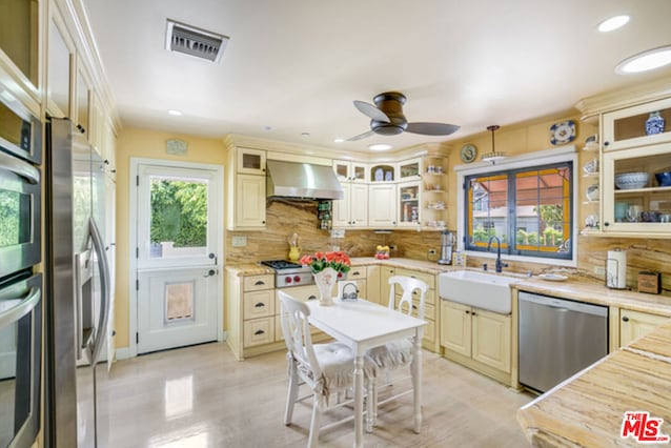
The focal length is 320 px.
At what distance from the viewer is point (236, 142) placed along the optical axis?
3717 millimetres

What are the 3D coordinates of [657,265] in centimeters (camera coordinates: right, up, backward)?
(258, -33, -254)

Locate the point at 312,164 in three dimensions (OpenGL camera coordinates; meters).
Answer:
(-0.30, 0.79, -4.21)

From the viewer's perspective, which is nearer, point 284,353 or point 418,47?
point 418,47

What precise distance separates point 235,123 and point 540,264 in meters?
3.49

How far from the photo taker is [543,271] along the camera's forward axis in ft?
10.7

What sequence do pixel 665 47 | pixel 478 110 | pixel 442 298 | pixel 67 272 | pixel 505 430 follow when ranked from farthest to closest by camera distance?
pixel 442 298, pixel 478 110, pixel 505 430, pixel 665 47, pixel 67 272

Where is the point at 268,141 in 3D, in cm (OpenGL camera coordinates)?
(-82, 102, -389)

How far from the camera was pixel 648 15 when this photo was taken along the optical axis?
1.54 metres

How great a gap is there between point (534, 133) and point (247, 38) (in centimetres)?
299

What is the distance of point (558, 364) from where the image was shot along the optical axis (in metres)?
2.56

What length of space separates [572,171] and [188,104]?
11.9 ft

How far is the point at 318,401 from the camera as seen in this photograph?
2012mm

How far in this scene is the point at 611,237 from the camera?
273 cm

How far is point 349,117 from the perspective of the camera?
10.0 feet

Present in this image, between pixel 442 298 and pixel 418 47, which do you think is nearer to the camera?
pixel 418 47

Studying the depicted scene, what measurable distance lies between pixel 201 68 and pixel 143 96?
2.71 feet

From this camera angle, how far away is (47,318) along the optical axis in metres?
1.09

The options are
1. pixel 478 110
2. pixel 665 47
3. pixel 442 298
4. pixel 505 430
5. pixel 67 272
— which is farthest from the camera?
pixel 442 298

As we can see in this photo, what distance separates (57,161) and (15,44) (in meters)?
0.37

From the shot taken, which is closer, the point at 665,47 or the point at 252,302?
the point at 665,47

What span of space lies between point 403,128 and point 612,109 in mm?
1633

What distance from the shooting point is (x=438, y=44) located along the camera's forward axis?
1811mm
